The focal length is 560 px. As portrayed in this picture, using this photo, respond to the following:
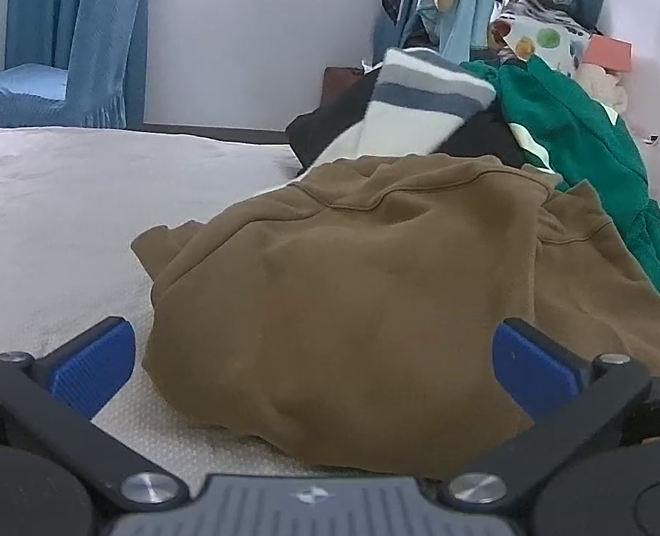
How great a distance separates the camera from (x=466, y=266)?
1.353 feet

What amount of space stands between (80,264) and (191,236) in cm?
22.6

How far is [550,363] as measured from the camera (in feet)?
0.354

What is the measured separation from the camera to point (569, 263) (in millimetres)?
552

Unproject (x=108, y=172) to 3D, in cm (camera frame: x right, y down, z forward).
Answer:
(-33.2, -13.6, 77.6)

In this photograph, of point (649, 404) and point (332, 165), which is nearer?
point (649, 404)

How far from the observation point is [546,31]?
170.9cm

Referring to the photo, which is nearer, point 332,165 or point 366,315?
point 366,315

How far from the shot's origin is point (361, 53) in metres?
2.572

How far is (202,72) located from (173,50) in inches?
6.68

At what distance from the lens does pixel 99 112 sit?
1618mm

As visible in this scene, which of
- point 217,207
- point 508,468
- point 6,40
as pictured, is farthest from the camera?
point 6,40

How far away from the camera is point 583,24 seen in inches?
87.65

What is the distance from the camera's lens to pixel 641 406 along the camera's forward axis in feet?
0.274

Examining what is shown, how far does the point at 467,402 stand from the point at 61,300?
398mm

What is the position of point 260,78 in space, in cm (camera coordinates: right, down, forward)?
(-32.5, -87.7, 246.9)

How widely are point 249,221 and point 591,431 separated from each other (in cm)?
39.7

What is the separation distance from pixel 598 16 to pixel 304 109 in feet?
4.982

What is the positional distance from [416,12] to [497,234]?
1.490 m

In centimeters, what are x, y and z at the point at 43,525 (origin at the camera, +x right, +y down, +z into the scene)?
(-3.1, 3.0, 5.2)

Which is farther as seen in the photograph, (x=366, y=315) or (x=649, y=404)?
(x=366, y=315)

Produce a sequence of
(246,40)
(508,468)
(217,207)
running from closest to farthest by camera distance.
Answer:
(508,468) → (217,207) → (246,40)

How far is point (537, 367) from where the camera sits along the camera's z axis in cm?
11.4
